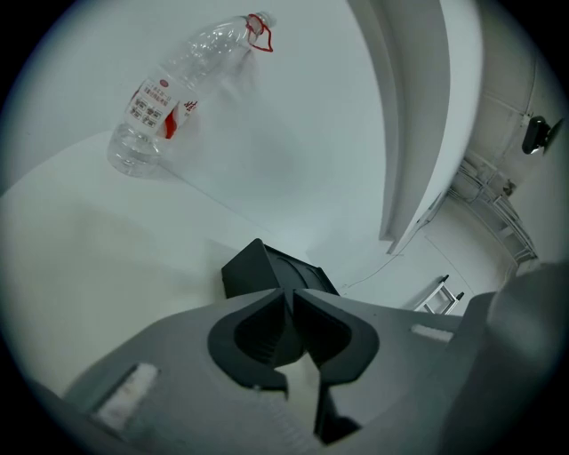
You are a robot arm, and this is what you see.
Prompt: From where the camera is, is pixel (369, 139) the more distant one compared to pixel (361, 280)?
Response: no

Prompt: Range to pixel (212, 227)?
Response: 22.6 cm from the camera.

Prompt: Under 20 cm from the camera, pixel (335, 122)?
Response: no

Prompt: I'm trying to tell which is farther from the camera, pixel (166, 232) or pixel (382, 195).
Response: The more distant is pixel (382, 195).

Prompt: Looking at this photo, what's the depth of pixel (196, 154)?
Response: It's about 20.7 cm away.

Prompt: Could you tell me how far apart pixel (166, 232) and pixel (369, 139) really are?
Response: About 54.0 cm.

